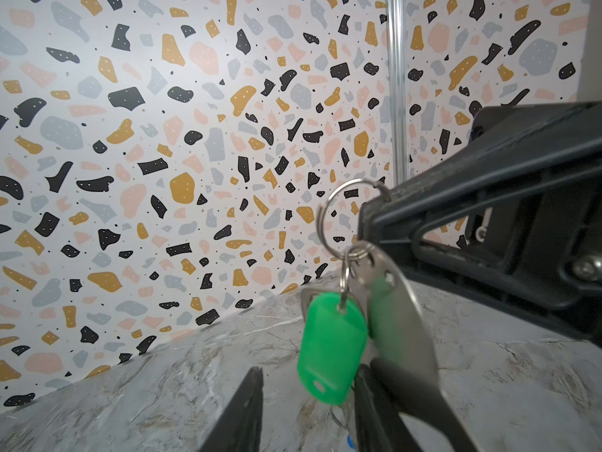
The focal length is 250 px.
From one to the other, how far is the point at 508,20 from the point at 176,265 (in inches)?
33.55

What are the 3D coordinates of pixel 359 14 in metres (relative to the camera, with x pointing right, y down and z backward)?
(0.153, -0.508, -0.674)

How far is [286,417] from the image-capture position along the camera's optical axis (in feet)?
1.306

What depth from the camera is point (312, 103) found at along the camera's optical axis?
2.218ft

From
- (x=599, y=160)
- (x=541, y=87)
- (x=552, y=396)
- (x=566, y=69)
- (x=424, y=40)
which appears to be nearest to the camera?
(x=599, y=160)

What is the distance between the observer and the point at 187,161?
1.936 feet

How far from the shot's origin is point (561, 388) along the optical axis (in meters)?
0.356

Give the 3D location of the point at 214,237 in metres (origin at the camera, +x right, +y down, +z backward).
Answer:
(-0.219, 0.030, -0.647)

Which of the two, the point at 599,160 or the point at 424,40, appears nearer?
the point at 599,160

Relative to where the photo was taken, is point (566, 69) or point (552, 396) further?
point (566, 69)

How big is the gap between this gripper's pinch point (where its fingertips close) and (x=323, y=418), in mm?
373

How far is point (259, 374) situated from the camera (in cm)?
9.1

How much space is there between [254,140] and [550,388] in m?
0.707

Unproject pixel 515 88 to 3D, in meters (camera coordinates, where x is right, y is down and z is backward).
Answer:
(0.430, -0.256, -0.508)

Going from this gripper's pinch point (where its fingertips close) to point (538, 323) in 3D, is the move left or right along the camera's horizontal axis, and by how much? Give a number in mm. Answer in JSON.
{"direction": "right", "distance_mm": 76}

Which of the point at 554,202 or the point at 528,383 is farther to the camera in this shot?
the point at 528,383

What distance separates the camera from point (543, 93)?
1.545 feet

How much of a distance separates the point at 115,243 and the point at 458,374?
0.715 metres

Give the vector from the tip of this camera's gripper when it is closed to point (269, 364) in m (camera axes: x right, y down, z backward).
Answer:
(-0.064, 0.206, -0.409)

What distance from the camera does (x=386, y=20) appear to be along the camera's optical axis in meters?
0.704

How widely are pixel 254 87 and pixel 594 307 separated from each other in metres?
0.664

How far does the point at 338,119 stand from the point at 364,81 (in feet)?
0.414

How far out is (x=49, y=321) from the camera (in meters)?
0.539

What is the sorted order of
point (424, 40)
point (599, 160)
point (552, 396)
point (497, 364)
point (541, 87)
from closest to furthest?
point (599, 160), point (552, 396), point (497, 364), point (541, 87), point (424, 40)

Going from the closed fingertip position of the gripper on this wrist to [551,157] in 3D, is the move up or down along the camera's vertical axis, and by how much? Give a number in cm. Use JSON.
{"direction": "up", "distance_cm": 7.2}

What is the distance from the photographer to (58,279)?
1.743 feet

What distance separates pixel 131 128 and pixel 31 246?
0.949ft
